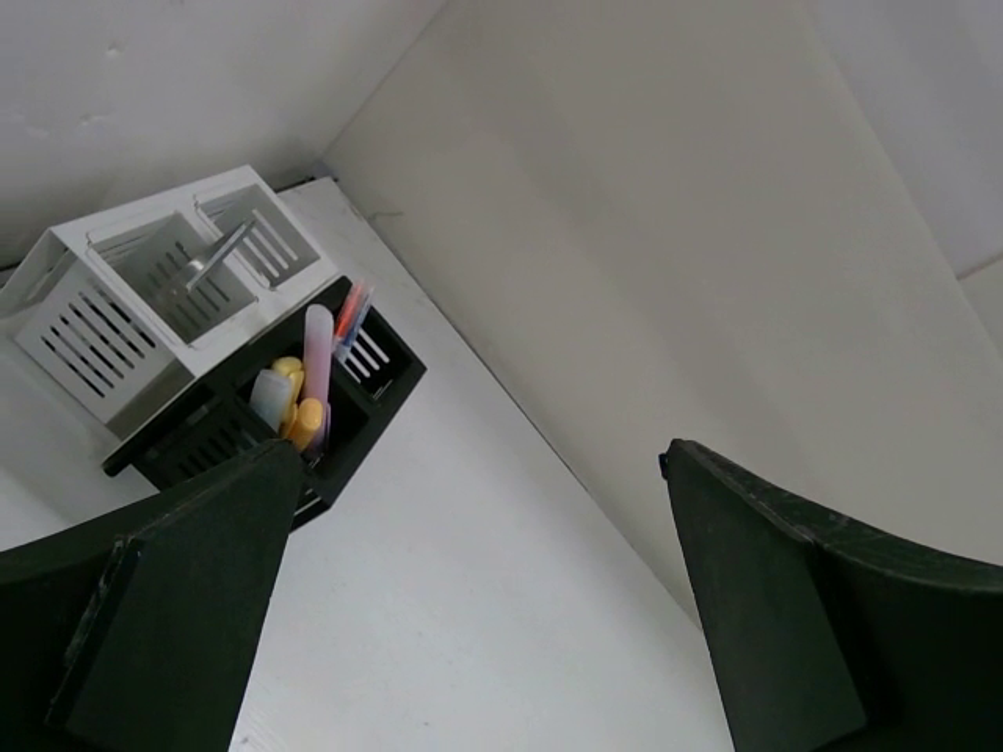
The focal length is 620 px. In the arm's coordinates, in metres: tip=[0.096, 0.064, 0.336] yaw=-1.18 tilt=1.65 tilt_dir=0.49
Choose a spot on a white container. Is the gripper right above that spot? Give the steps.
White container: at (119, 343)
Where the gripper would land: left of the picture
Gap right in the picture ≈ -0.061 m (as if seen from straight overhead; perspective puts the point's pixel right of the landing spot)
Gap up in the picture ≈ 0.179 m
Picture right, in the arm's axes = (cos(yaw), sin(yaw)) = (cos(-1.18), sin(-1.18)) = (0.381, -0.925)
Picture up, in the arm's axes = (-sin(yaw), cos(yaw)) = (0.925, 0.381)
Move = gap right × picture right + gap up × picture up = -0.061 × (0.381, -0.925) + 0.179 × (0.925, 0.381) = (0.142, 0.125) m
Target = tip + move = (0.096, 0.064) + (0.142, 0.125) = (0.238, 0.189) m
Length of the move = √(0.142² + 0.125²) = 0.189 m
Lined up (within 0.02 m)? 0.189 ≥ 0.02, so no
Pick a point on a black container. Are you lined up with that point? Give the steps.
Black container: at (210, 423)
Where the gripper would land: left of the picture
Gap right in the picture ≈ 0.004 m
Gap up in the picture ≈ 0.159 m
Picture right, in the arm's axes = (cos(yaw), sin(yaw)) = (cos(-1.18), sin(-1.18)) = (0.381, -0.925)
Picture up, in the arm's axes = (-sin(yaw), cos(yaw)) = (0.925, 0.381)
Move = gap right × picture right + gap up × picture up = 0.004 × (0.381, -0.925) + 0.159 × (0.925, 0.381) = (0.149, 0.057) m
Target = tip + move = (0.096, 0.064) + (0.149, 0.057) = (0.245, 0.121) m
Length of the move = √(0.149² + 0.057²) = 0.160 m
Lined up (within 0.02 m)? 0.160 ≥ 0.02, so no
